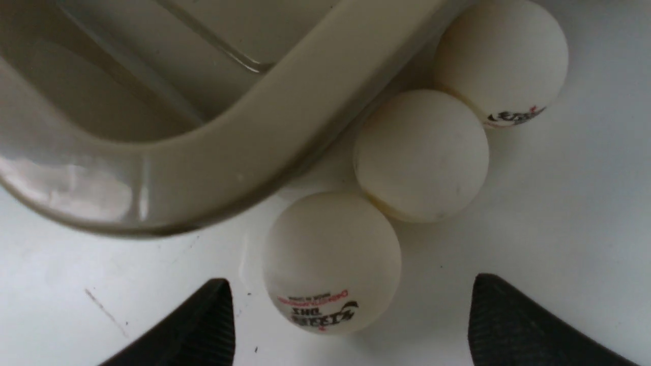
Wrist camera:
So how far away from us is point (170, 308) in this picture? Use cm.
15.6 cm
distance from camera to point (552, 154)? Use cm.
16.1 cm
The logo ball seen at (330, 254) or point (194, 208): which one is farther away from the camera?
The logo ball seen at (330, 254)
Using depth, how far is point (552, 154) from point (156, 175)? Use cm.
13.7 cm
